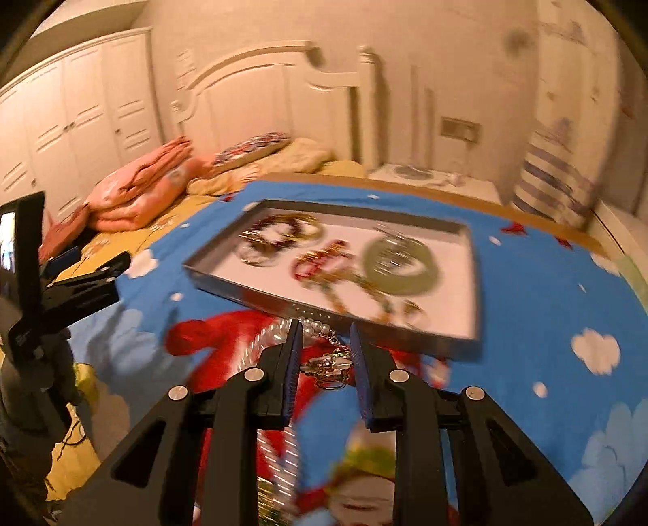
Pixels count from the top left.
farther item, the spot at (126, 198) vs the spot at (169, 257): the spot at (126, 198)
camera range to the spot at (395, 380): 3 in
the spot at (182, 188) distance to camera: 41 in
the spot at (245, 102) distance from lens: 44 in
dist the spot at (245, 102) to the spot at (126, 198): 33 in
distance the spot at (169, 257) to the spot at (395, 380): 14 in
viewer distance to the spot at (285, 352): 4 in
